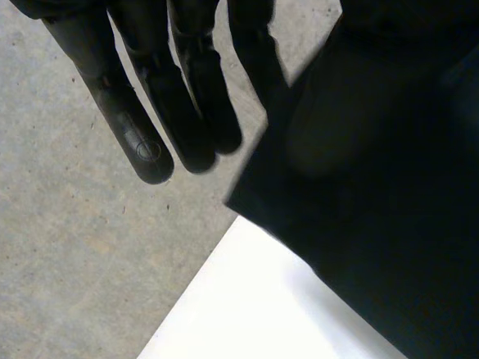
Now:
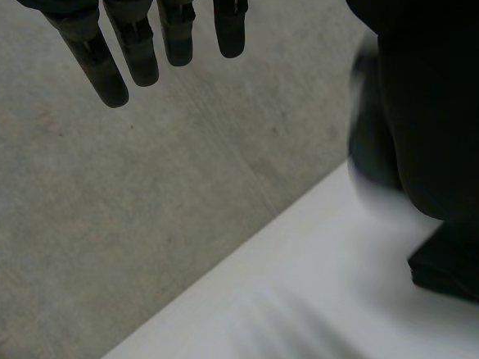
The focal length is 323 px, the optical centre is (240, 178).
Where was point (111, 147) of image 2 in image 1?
[56, 113]
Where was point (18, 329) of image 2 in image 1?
[26, 357]
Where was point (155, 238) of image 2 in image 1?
[149, 209]
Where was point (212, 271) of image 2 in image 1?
[231, 229]
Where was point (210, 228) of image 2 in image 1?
[212, 178]
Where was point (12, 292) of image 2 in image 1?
[2, 319]
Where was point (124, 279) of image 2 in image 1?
[129, 268]
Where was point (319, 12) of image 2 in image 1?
out of view
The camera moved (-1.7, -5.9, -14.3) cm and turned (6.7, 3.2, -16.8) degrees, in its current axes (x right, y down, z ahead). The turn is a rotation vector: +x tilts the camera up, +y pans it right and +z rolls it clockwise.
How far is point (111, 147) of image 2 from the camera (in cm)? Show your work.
Same point in image 1: (56, 113)
Lens distortion: small
With the camera's turn undone = (56, 113) rotated by (-6.7, -3.2, 16.8) degrees = (58, 97)
Disparity in x = 58 − 111 = -53 px
Pixels from centre = 58 − 240 = -182 px
Depth = (focal length × move right − pixels from centre × move ahead) / disparity = (323 × (-1.7) − (-182) × (-14.3)) / (-53) = (-549.1 − 2602.6) / (-53) = -3151.7 / (-53) = 59.5 cm
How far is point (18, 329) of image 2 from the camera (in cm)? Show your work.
Same point in image 1: (26, 357)
Lens distortion: small
With the camera's turn undone = (26, 357) rotated by (-6.7, -3.2, 16.8) degrees = (-70, 336)
Disparity in x = -70 − 18 = -88 px
Pixels from centre = -70 − 240 = -310 px
Depth = (focal length × move right − pixels from centre × move ahead) / disparity = (323 × (-1.7) − (-310) × (-14.3)) / (-88) = (-549.1 − 4433) / (-88) = -4982.1 / (-88) = 56.6 cm
